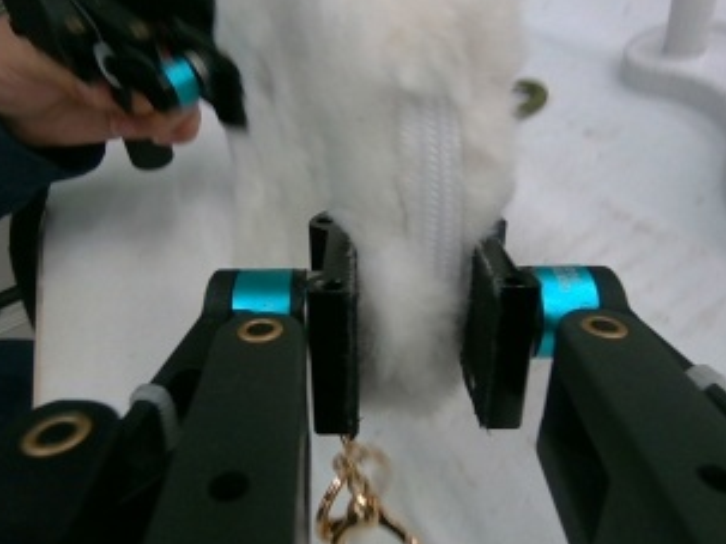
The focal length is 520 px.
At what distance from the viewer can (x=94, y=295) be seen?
0.905 feet

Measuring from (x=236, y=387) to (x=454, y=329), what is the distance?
56 millimetres

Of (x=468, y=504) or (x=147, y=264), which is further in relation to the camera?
(x=147, y=264)

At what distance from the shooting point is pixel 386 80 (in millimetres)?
98

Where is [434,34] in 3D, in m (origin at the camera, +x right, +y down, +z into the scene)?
(0.013, -0.044, 0.097)

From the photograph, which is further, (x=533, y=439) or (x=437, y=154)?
(x=533, y=439)

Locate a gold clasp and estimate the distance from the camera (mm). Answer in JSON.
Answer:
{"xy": [363, 518], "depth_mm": 155}

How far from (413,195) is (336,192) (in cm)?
1.6

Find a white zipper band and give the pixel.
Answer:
[434, 152]

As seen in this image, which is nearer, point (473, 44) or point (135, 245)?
point (473, 44)

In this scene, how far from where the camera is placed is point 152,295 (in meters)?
0.263

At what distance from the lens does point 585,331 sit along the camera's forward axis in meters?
0.074

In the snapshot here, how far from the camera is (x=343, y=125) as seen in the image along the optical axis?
0.101m

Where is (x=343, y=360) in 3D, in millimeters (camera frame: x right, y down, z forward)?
(-3, 15, 89)

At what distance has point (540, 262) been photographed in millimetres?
215

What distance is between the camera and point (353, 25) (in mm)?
95

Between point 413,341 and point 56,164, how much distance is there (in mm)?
280

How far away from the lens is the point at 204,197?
0.317 metres

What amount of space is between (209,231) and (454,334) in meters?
0.215
